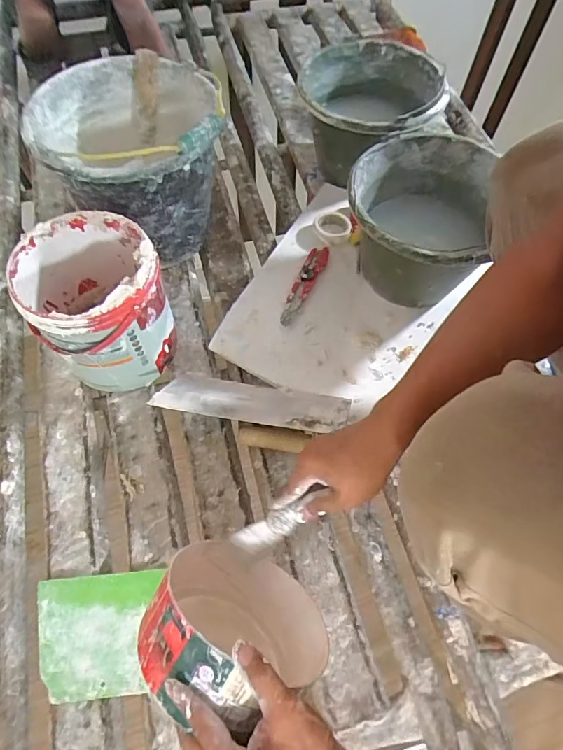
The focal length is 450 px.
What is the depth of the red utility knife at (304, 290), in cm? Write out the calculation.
Edge pixels: (325, 246), (282, 325)
True size across the line of sight: about 15.0 cm
Size in the image = sqrt((325 - 282)^2 + (325 - 246)^2) = 90 px
Distance from the camera = focal length * true size / size in the image = 450 * 15.0 / 90 = 75.0 cm
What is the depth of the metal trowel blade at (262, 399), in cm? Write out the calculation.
Edge pixels: (161, 388), (348, 419)
True size across the line of sight: about 26.6 cm
Size in the image = sqrt((348 - 161)^2 + (419 - 388)^2) = 190 px
Distance from the camera = focal length * true size / size in the image = 450 * 26.6 / 190 = 63.0 cm
